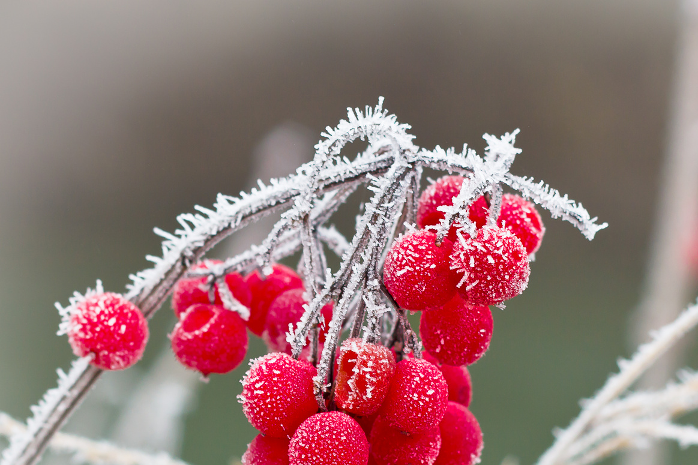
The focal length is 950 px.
the frozen berry cluster at x=361, y=449 → the red berry at x=278, y=393 length ... 1 cm
camera depth of the cluster of red berries at x=371, y=398 ... 11 cm
